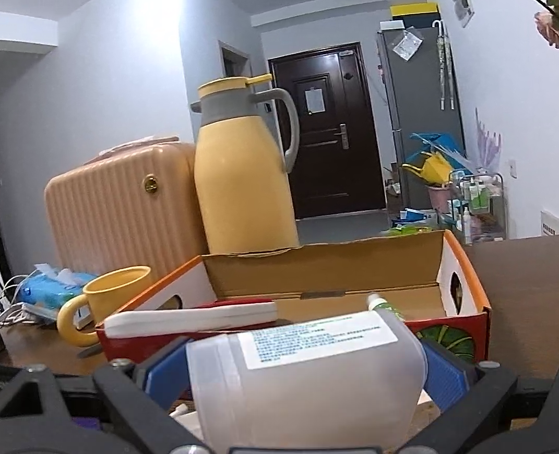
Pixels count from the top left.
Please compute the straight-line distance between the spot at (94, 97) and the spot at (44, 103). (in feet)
2.4 ft.
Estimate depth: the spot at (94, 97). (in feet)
9.8 ft.
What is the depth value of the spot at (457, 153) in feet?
7.2 ft.
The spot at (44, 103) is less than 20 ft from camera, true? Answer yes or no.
Yes.
